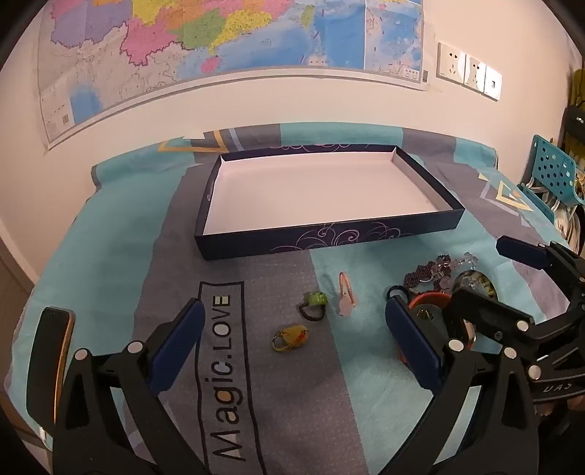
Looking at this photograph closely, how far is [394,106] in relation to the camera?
0.37 metres

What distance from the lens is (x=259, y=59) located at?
0.964ft

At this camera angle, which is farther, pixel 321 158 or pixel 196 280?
pixel 321 158

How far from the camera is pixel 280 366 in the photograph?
0.441 feet

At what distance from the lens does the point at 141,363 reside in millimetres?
55

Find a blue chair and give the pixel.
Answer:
[552, 172]

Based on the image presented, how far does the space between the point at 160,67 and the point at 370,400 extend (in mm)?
527

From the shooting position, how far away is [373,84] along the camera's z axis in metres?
0.34

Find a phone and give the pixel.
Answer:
[47, 365]

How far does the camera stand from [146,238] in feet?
0.74

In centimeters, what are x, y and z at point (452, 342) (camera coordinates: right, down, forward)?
(6.1, 4.1, 6.4)

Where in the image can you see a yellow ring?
(289, 338)

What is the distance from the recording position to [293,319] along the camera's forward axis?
0.16 meters

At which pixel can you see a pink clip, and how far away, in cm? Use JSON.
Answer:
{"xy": [345, 298], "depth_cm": 16.6}

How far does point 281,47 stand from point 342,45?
0.11m

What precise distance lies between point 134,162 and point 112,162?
63 millimetres

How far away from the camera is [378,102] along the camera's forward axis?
36.7 centimetres

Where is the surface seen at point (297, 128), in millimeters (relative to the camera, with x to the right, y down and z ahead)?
(5, -197, 378)

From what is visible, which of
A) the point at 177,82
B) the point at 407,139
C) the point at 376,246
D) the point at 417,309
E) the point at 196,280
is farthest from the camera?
the point at 407,139

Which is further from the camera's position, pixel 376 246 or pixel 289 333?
pixel 376 246

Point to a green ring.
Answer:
(313, 301)

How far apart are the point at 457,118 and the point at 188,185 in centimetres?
60.0

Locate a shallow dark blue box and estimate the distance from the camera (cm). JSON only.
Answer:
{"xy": [329, 239], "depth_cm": 20.7}
